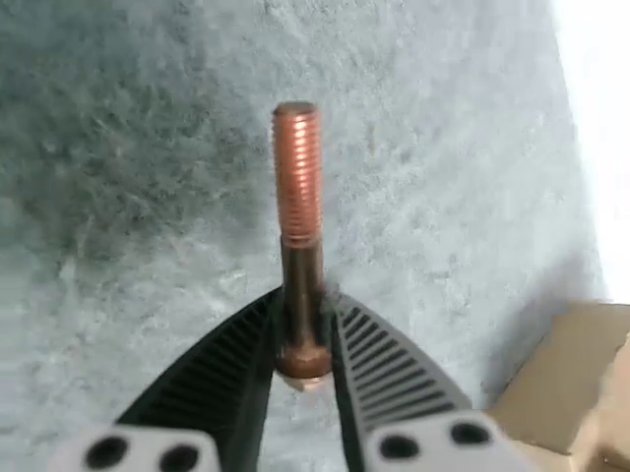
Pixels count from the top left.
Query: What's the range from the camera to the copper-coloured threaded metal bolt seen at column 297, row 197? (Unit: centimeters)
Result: Close to 10.6 cm.
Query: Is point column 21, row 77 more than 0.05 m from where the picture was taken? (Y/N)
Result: Y
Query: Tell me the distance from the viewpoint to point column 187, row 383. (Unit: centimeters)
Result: The camera is 9.4 cm from point column 187, row 383.
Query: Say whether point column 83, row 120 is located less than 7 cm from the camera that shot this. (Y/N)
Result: N
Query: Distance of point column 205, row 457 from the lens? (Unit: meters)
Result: It's about 0.071 m away.
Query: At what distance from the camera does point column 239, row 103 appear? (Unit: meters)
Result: Looks like 0.169 m.
